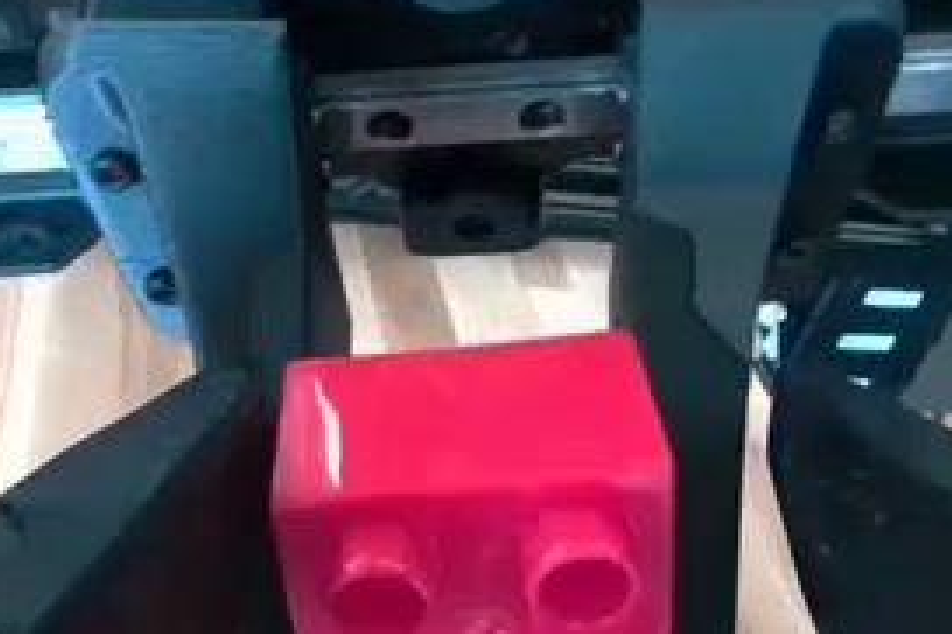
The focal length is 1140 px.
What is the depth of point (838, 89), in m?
0.13
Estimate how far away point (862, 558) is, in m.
0.09
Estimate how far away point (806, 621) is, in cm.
51.8
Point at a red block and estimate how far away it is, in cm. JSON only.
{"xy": [477, 474], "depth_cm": 9.0}
